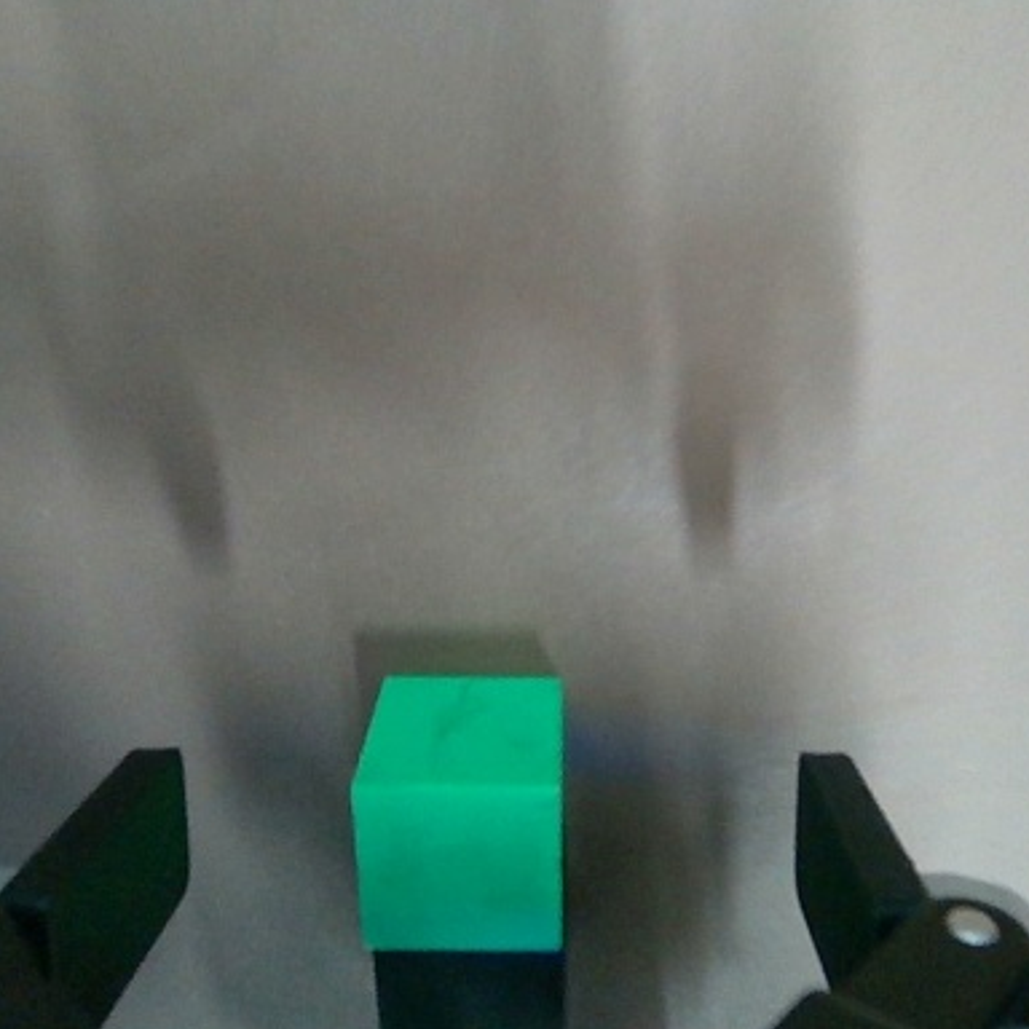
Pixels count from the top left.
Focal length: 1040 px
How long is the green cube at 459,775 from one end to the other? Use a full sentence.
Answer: A ruler laid along the green cube at 459,775 would read about 4.1 centimetres.
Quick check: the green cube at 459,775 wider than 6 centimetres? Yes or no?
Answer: No.
